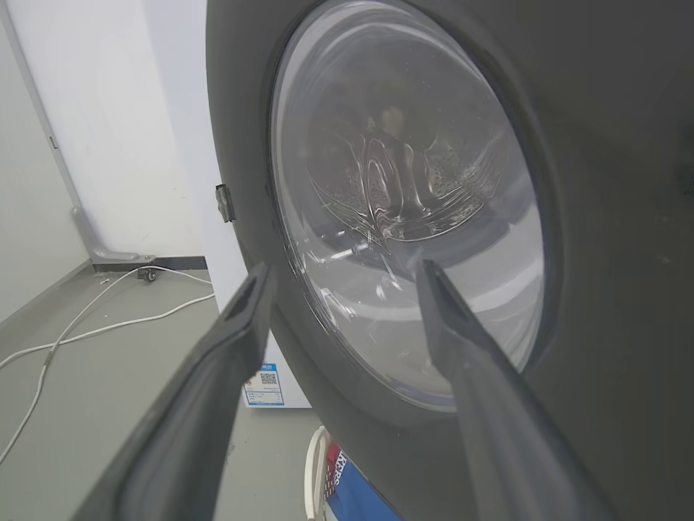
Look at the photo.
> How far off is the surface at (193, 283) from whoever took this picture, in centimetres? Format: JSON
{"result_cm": 117.4}
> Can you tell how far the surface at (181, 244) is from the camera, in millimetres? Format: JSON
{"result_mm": 1204}
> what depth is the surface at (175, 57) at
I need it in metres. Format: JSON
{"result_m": 0.391}
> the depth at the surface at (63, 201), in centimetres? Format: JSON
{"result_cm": 110.8}
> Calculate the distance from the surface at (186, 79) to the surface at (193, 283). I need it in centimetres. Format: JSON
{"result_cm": 88.4}
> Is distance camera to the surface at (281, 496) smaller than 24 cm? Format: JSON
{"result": false}
